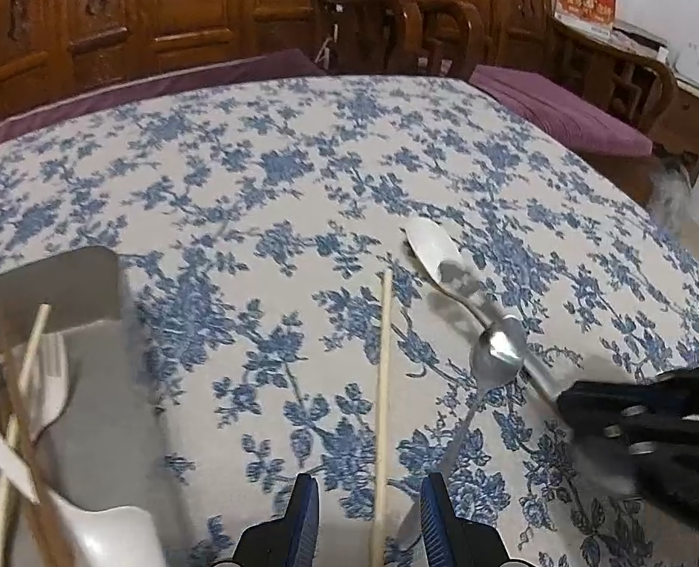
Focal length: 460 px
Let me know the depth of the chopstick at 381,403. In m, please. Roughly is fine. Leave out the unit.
0.22
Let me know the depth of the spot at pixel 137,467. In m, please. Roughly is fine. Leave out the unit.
0.18
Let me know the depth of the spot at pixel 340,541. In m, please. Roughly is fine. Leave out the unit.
0.17
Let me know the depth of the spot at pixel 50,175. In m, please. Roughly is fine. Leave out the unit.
0.39
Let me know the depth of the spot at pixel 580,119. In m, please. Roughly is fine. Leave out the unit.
0.95
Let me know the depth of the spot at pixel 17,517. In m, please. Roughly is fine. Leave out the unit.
0.15
